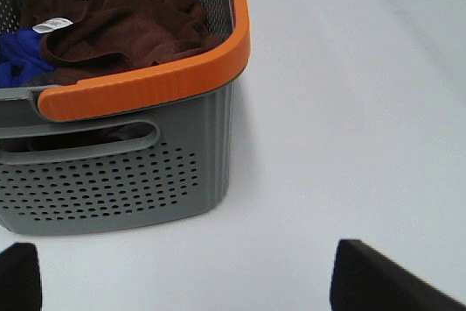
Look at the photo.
Query: Are the jaws nearer the grey basket seen at column 107, row 187 or the towel seen at column 125, row 24?
Result: The grey basket
Query: Tell me how to nudge the arm so it's aiming right at the blue cloth seen at column 10, row 58. I need it in centimeters.
Result: 18.6 centimetres left / 0.6 centimetres up
Query: how far away is the blue cloth seen at column 10, row 58 from the camera in this shot
I need it in centimeters.
Result: 47.5 centimetres
